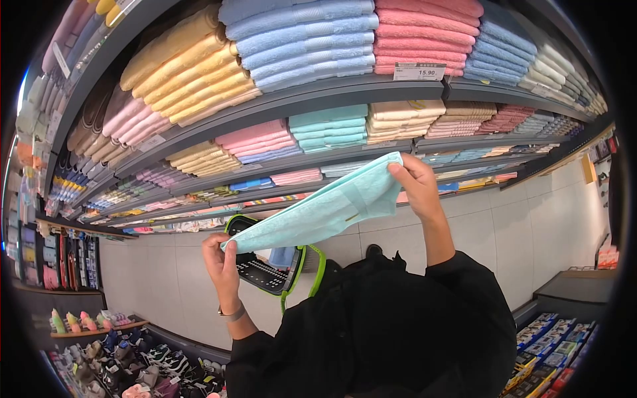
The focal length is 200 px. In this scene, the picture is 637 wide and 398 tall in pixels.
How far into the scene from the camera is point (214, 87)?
27.5 cm

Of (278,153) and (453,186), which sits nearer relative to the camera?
(278,153)

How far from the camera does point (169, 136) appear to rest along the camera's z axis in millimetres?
362

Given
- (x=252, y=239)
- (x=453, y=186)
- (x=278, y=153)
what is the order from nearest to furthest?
(x=252, y=239) → (x=278, y=153) → (x=453, y=186)

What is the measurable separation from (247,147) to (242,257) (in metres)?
1.126

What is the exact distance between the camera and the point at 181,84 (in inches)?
9.59

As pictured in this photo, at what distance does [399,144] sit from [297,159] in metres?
0.309

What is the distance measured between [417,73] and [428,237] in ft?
0.941

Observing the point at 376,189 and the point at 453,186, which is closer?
the point at 376,189

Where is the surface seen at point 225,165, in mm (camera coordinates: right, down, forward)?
(-264, -97, 578)

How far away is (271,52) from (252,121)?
180 millimetres

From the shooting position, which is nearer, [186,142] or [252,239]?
[252,239]

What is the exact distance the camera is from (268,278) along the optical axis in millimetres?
1186

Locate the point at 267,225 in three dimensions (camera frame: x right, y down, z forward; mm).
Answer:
(-73, 46, 332)

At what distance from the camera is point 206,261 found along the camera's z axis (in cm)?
31.0

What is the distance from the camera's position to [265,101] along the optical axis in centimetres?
33.5

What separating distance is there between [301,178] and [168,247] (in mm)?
1668

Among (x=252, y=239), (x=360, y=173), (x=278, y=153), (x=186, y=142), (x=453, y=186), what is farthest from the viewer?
(x=453, y=186)

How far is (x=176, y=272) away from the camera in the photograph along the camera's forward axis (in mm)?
1533

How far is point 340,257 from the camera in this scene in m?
1.430

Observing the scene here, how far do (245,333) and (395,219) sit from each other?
1289 mm

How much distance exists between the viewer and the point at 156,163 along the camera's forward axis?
461 mm

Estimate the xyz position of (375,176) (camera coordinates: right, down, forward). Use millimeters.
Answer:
(94, -31, 289)
